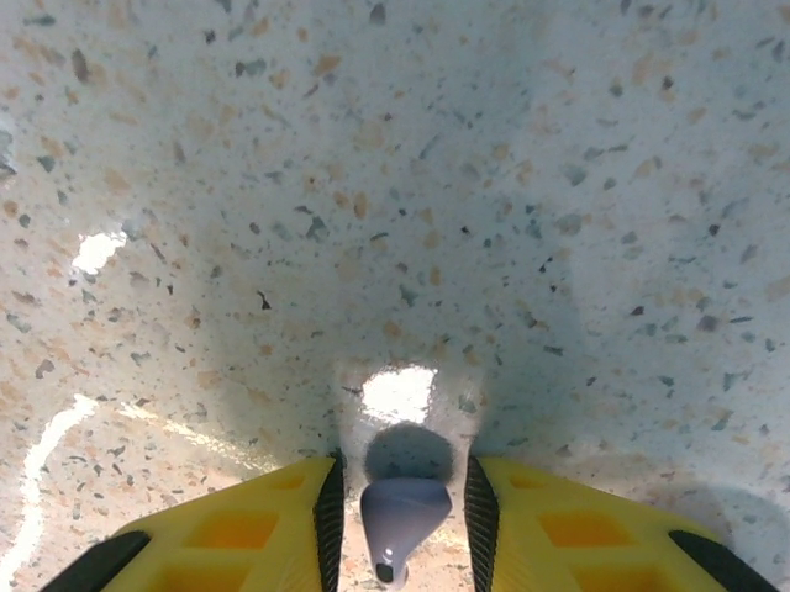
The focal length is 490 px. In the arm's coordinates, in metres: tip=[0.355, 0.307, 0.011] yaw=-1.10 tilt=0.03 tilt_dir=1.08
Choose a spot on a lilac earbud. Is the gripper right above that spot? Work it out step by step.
Lilac earbud: pixel (404, 508)
Going straight down, the gripper lands at: (404, 480)
Gap right in the picture ≈ 0.000 m
Gap up in the picture ≈ 0.001 m
Picture right, in the arm's axes = (cos(yaw), sin(yaw)) = (cos(-1.10), sin(-1.10)) = (0.454, -0.891)
Picture up, in the arm's axes = (-sin(yaw), cos(yaw)) = (0.891, 0.454)
Move = gap right × picture right + gap up × picture up = 0.000 × (0.454, -0.891) + 0.001 × (0.891, 0.454) = (0.001, 0.000) m
Goal = tip + move = (0.355, 0.307) + (0.001, 0.000) = (0.356, 0.307) m
Distance to move = √(0.001² + 0.000²) = 0.001 m
Lined up (within 0.02 m)? 0.001 < 0.02, so yes
